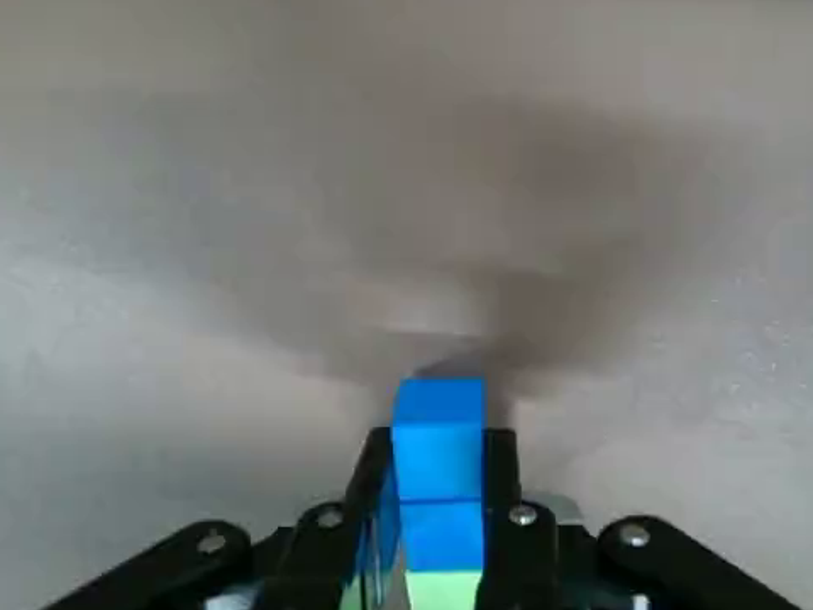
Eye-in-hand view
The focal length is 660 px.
1. Figure out the distance from the fingertips to the blue cube at (439, 453). Reply in plain English.
About 20 mm.
